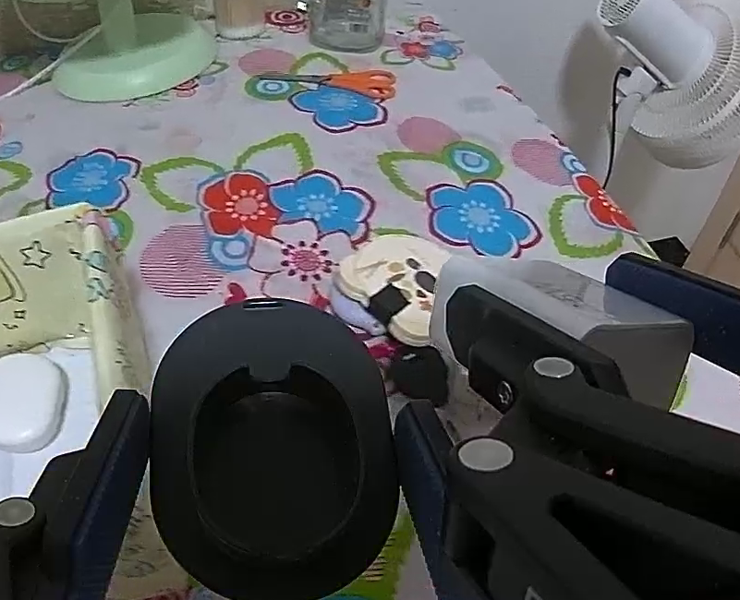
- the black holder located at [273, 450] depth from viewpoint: 11 centimetres
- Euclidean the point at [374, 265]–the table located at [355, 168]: 12 centimetres
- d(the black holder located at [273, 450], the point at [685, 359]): 10 centimetres
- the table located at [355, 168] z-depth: 41 centimetres
